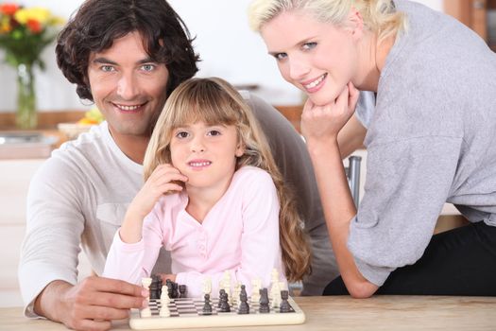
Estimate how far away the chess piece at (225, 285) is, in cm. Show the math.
Endpoints: (228, 270), (228, 297)
Real span ≈ 4.1 cm
Apparent span = 297 − 270 = 27 px
Focal length ≈ 1390 px
Distance from the camera = focal length × real span ÷ apparent span = 1390 × 4.1 ÷ 27 = 211.1 cm
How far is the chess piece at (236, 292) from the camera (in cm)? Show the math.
Endpoints: (236, 280), (233, 307)
Real span ≈ 4.2 cm
Apparent span = √((236 − 233)² + (307 − 280)²) = 27 px
Distance from the camera = focal length × real span ÷ apparent span = 1390 × 4.2 ÷ 27 = 216.2 cm
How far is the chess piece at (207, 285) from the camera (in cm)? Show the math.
Endpoints: (207, 276), (207, 295)
Real span ≈ 2.9 cm
Apparent span = 295 − 276 = 19 px
Distance from the camera = focal length × real span ÷ apparent span = 1390 × 2.9 ÷ 19 = 212.2 cm
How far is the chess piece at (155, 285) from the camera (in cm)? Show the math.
Endpoints: (157, 275), (153, 299)
Real span ≈ 3.8 cm
Apparent span = √((157 − 153)² + (299 − 275)²) = 24 px
Distance from the camera = focal length × real span ÷ apparent span = 1390 × 3.8 ÷ 24 = 220.1 cm
